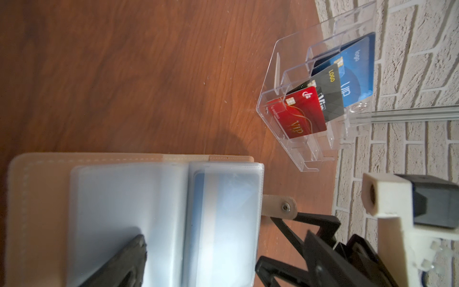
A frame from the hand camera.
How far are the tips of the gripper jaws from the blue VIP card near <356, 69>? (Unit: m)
0.211m

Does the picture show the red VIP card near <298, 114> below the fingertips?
no

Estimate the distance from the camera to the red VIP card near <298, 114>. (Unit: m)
0.199m

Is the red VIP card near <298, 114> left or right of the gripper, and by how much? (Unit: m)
right by 0.091m

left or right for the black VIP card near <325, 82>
right

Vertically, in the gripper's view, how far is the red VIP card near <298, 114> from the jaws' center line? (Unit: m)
up by 0.033m

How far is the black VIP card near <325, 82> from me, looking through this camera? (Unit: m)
0.180m

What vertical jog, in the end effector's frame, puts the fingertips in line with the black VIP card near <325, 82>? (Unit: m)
up by 0.068m

